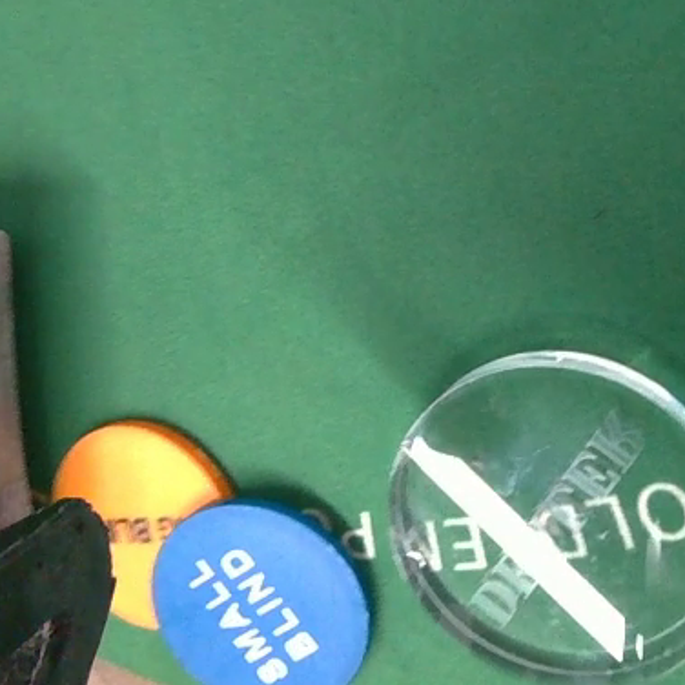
I need to point straight at the blue disc seen at (263, 620). How much left/right, how much up/down? [cm] Number only. Count right and down as positive.
[-3.7, +5.4]

Which direction, left or right, aligns the end effector with the orange disc seen at (124, 498)?
left

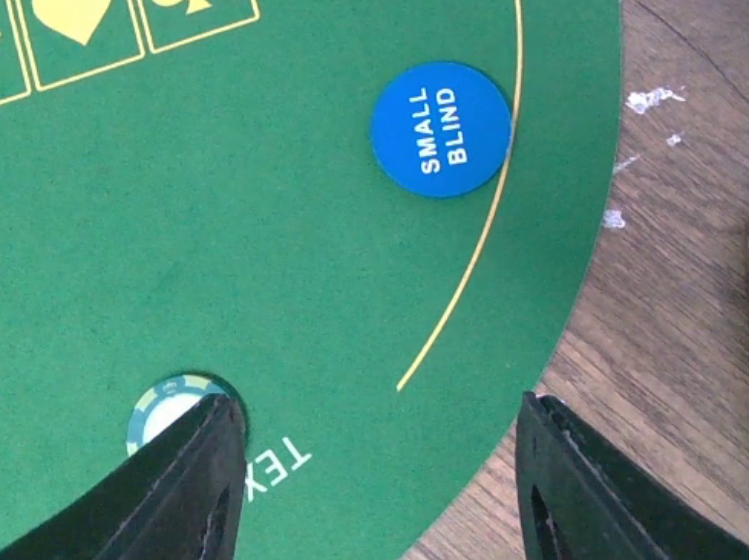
I need to point straight at the blue disc. How much left/right, how much up/down? [cm] Number only. Count right and down as positive.
[+2.1, -1.0]

